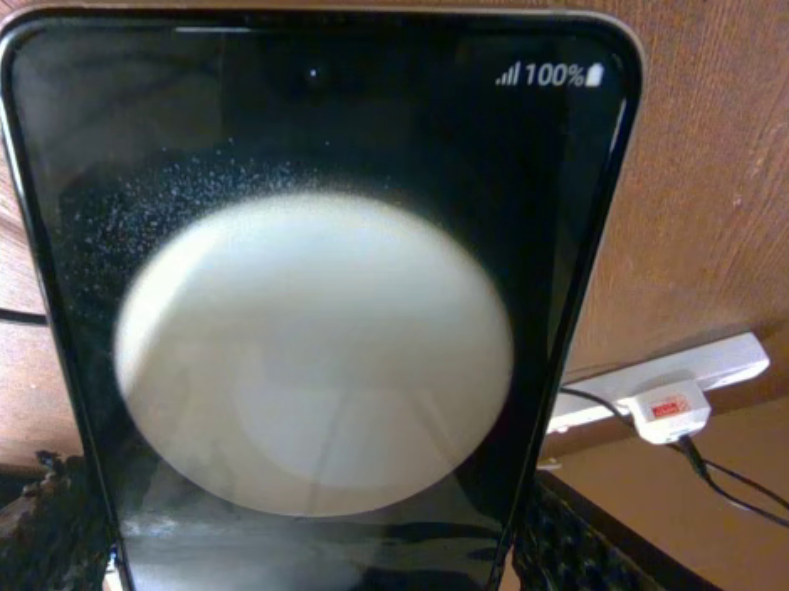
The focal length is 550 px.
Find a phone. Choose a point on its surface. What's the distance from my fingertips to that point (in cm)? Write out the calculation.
Where the fingertips would meet: at (315, 496), depth ~ 9.5 cm
Phone: at (438, 118), depth ~ 5.9 cm
Ahead = object depth - fingertip depth = 5.9 - 9.5 = -3.6 cm
Right of the fingertips ~ 1.4 cm
Down from the fingertips ~ -5.4 cm
Straight-line distance = sqrt(ahead**2 + right**2 + down**2) = sqrt((-3.6)**2 + 1.4**2 + (-5.4)**2) = 6.6 cm
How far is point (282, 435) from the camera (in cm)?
8.0
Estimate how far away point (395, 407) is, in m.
0.078
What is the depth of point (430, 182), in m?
0.062
